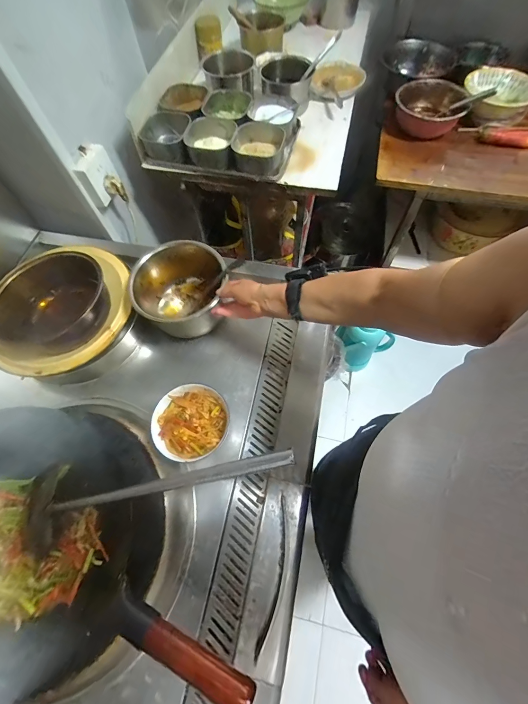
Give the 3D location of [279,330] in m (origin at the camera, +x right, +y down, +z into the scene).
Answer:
(0.034, -0.048, 0.674)

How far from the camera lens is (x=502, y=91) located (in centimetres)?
89.1

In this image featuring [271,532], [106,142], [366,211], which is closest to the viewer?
[271,532]

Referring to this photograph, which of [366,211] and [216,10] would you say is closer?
[216,10]

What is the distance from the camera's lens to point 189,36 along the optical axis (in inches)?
31.20

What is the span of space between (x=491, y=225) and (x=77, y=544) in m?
1.380

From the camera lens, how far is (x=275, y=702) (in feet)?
1.345

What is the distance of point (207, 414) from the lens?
547mm

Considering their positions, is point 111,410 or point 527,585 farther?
point 111,410

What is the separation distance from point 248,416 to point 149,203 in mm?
672

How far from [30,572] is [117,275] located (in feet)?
1.821

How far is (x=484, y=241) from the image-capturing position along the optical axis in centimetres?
109.5

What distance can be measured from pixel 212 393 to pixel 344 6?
1271 millimetres

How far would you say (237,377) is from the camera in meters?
0.640

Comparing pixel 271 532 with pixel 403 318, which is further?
pixel 271 532

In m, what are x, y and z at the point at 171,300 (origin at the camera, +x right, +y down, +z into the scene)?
(-0.216, -0.120, 0.707)

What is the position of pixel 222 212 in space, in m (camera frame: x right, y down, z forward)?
(-0.121, -0.403, 0.874)

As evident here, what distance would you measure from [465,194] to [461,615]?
3.267 feet

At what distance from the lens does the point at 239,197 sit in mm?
722

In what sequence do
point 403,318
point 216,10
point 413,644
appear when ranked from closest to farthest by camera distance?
point 413,644
point 403,318
point 216,10

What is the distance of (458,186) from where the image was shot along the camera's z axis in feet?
2.702

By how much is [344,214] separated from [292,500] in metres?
1.266

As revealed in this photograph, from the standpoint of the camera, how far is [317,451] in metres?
1.230
